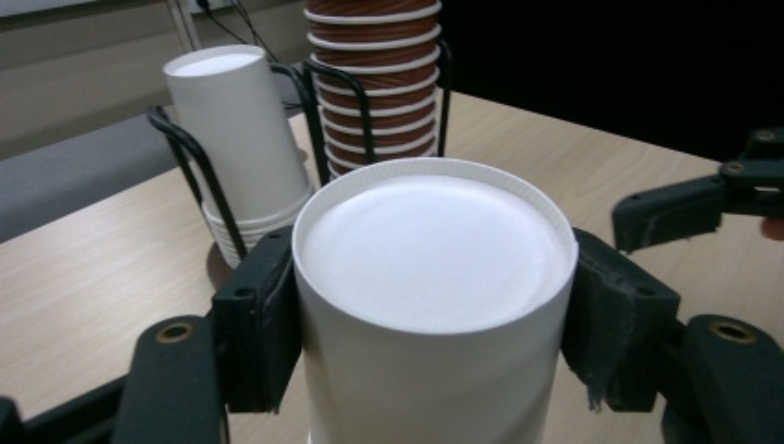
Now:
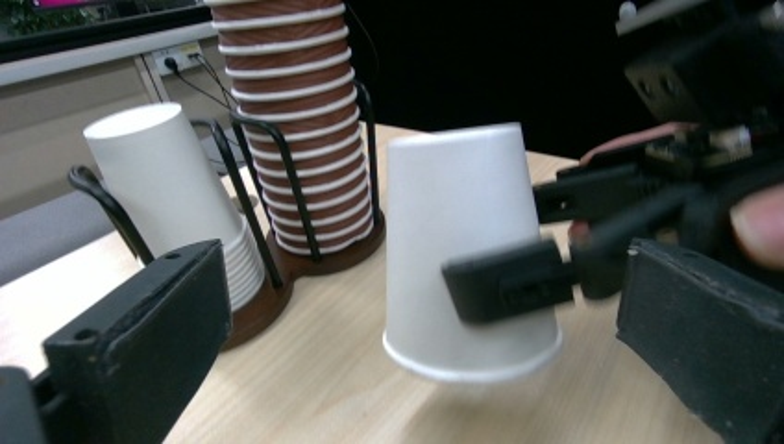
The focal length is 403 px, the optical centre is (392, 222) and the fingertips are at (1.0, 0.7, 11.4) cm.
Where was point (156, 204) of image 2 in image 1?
[234, 151]
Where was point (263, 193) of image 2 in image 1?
[326, 148]
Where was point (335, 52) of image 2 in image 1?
[426, 4]
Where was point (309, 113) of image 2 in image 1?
[392, 68]
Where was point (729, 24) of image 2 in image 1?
out of view
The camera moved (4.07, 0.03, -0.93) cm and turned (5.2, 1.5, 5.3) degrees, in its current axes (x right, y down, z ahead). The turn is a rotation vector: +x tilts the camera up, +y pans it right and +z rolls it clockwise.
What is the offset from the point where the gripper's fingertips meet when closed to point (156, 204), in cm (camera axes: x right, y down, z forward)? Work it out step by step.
Match in image 1: (234, 151)
Lens distortion: small
Without the rotation = (234, 151) rotated by (-5.2, -1.5, -5.3) degrees = (219, 203)
Disparity in x = 219 - 156 = 63 px
Pixels from centre = 219 - 392 = -173 px
Depth = (focal length * move right - pixels from centre * move ahead) / disparity = (403 * 4.07 - (-173) * (-0.93)) / 63 = (1640.21 - 160.89) / 63 = 1479.32 / 63 = 23.5 cm
Right of the camera = (x - centre x) * depth / focal length = (156 - 392) * 23.5 / 403 = -13.8 cm
Down from the camera = (y - centre y) * depth / focal length = (204 - 222) * 23.5 / 403 = -1.0 cm
Offset = (right, down, depth) - fingertips = (-13.8, -1.0, 23.5) - (1.0, 0.7, 11.4) = (-14.8, -1.7, 12.1) cm
Would closing now pinch that exact spot? no
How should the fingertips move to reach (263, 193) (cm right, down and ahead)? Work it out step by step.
Match in image 1: (326, 148)
Lens distortion: small
Without the rotation = (326, 148) rotated by (-5.2, -1.5, -5.3) degrees = (311, 192)
Disparity in x = 311 - 263 = 48 px
Pixels from centre = 311 - 392 = -81 px
Depth = (focal length * move right - pixels from centre * move ahead) / disparity = (403 * 4.07 - (-81) * (-0.93)) / 48 = (1640.21 - 75.33) / 48 = 1564.88 / 48 = 32.6 cm
Right of the camera = (x - centre x) * depth / focal length = (263 - 392) * 32.6 / 403 = -10.4 cm
Down from the camera = (y - centre y) * depth / focal length = (193 - 222) * 32.6 / 403 = -2.3 cm
Offset = (right, down, depth) - fingertips = (-10.4, -2.3, 32.6) - (1.0, 0.7, 11.4) = (-11.4, -3.0, 21.2) cm
Would closing now pinch that exact spot? no
